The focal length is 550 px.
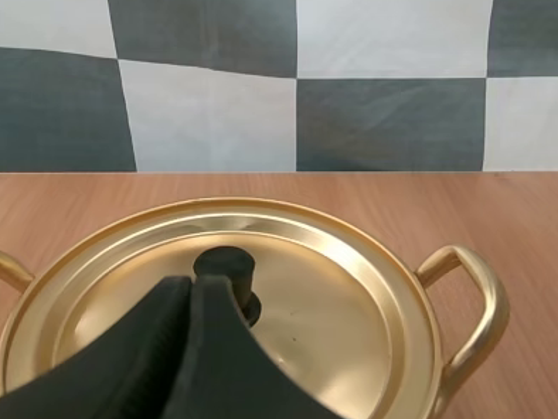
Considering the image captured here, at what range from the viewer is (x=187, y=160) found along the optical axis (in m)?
0.508

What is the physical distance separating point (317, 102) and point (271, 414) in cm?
40.2

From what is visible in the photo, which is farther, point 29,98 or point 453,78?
point 29,98

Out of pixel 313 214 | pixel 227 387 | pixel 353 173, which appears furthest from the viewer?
pixel 353 173

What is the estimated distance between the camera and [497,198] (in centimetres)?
43.3

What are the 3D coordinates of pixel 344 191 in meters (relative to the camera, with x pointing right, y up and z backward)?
(0.052, 0.015, -0.442)

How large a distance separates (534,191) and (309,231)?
25.0 cm

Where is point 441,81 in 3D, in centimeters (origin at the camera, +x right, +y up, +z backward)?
(13.2, 10.5, -44.8)

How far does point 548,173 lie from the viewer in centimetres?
46.7

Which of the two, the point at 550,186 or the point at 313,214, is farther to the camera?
the point at 550,186

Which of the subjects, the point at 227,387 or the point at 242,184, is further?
the point at 242,184

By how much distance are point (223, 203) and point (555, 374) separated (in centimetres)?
19.3

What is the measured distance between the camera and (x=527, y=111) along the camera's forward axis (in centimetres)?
45.8

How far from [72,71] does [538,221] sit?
1.322ft

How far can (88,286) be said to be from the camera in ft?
0.833

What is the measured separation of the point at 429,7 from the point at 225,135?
0.198 m

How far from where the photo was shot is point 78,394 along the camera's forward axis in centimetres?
6.9

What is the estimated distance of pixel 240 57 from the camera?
0.439m

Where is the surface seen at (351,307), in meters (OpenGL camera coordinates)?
(0.031, -0.042, -0.243)

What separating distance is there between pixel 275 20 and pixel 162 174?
15.8cm

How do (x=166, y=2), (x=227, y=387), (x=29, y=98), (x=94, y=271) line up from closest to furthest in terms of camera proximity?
1. (x=227, y=387)
2. (x=94, y=271)
3. (x=166, y=2)
4. (x=29, y=98)

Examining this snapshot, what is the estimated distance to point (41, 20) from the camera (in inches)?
17.94

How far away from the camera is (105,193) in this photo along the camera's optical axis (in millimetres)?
440
